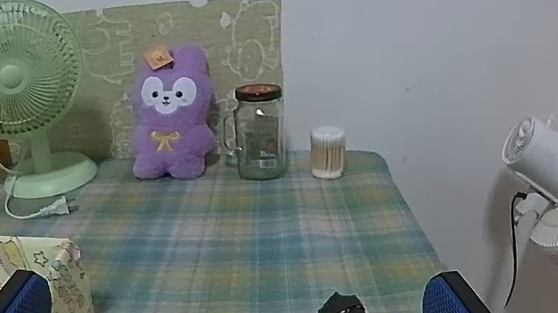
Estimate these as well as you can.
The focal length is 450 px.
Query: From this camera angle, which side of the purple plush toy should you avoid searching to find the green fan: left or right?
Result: right
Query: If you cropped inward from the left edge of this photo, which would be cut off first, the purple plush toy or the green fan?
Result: the green fan
